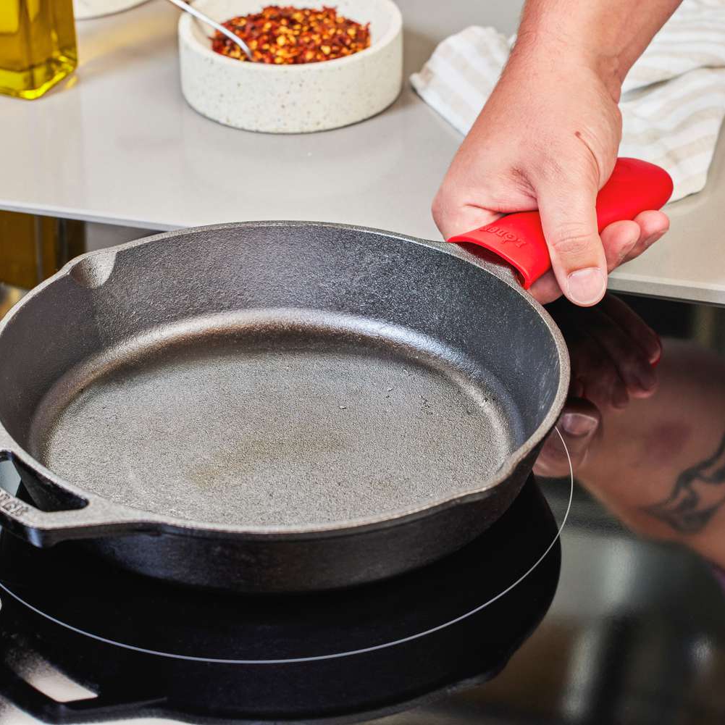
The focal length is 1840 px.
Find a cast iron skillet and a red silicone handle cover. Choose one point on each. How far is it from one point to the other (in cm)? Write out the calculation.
Cast iron skillet: at (280, 399), depth: about 85.9 cm
Red silicone handle cover: at (610, 208), depth: about 91.6 cm
Offset in the image plane: about 18.9 cm
Depth offset = 91.6 - 85.9 = 5.7 cm
Total distance = sqrt(offset in the image plane^2 + depth offset^2) = sqrt(18.9^2 + 5.7^2) = 19.7 cm
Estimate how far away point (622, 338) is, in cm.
91.1
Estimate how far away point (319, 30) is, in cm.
108.8
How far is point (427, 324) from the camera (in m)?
0.90
